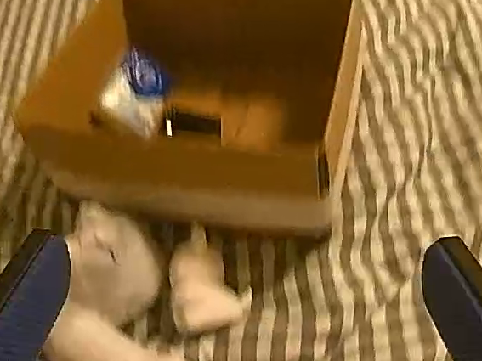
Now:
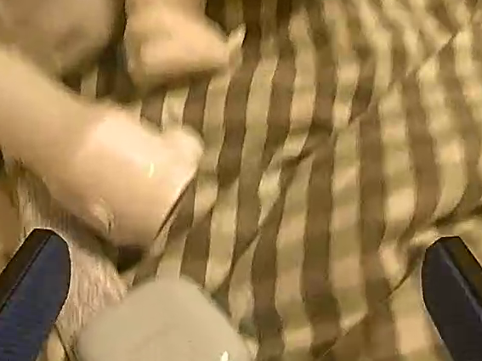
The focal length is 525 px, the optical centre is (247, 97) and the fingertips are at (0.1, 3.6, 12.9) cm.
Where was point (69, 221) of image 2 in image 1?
out of view
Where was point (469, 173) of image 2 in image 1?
out of view
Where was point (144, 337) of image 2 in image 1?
out of view
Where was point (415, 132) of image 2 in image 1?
out of view
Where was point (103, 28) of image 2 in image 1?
[153, 292]
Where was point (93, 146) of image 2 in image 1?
out of view
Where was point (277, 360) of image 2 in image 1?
out of view
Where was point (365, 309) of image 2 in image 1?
out of view
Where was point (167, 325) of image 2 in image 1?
out of view
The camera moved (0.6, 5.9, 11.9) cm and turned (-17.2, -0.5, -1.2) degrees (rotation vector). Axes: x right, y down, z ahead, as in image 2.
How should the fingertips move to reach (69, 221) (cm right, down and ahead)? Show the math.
Match in image 1: out of view, so can't triangulate
Depth: about 19.8 cm
Right of the camera: about -7.2 cm
Down from the camera: about 5.0 cm
From the fingertips = (right, down, depth) - fingertips = (-7.2, 5.0, 19.8) - (0.1, 3.6, 12.9) = (-7.3, 1.4, 6.9) cm
If I closed now, would that point be between the fingertips? no
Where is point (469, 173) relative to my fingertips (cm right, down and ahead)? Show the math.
Match in image 1: out of view, so can't triangulate
Depth: about 17.2 cm
Right of the camera: about 7.8 cm
Down from the camera: about 2.7 cm
From the fingertips = (right, down, depth) - fingertips = (7.8, 2.7, 17.2) - (0.1, 3.6, 12.9) = (7.7, -0.9, 4.3) cm
If I closed now, would that point be between the fingertips? no
